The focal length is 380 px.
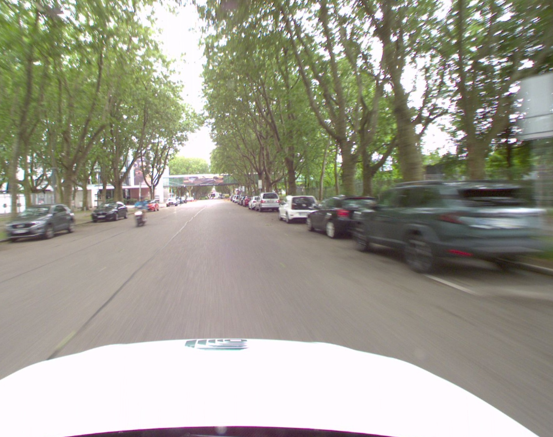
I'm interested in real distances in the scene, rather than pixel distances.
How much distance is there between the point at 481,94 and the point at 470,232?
23490mm

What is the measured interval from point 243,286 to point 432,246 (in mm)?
3344

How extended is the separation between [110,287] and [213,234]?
8.11 meters

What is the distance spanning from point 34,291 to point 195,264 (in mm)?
3231

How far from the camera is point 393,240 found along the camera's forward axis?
8.71m

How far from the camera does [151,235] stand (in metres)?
14.4

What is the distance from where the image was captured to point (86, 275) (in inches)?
283

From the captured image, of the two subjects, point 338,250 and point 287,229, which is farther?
point 287,229

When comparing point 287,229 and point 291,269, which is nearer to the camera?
point 291,269

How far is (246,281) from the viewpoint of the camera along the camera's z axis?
22.2 feet

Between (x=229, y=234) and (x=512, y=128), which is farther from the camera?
(x=512, y=128)

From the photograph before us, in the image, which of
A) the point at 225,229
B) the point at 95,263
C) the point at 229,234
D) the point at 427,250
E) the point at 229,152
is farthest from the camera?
the point at 229,152

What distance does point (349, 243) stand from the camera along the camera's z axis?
11861 millimetres

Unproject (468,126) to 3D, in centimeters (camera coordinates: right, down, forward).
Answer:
(1017, -502, 2275)

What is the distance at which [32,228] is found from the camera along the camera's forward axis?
14404mm

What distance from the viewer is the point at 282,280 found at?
6748mm

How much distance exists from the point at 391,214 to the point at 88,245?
9421mm

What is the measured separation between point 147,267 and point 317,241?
233 inches

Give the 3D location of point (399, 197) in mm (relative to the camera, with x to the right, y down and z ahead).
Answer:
(2416, -450, 8415)

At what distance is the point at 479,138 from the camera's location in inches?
897

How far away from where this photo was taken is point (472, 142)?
74.6 feet

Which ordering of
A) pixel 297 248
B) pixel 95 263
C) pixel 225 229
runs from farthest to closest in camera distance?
1. pixel 225 229
2. pixel 297 248
3. pixel 95 263

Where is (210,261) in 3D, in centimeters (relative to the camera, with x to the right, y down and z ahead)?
(-154, 96, 850)
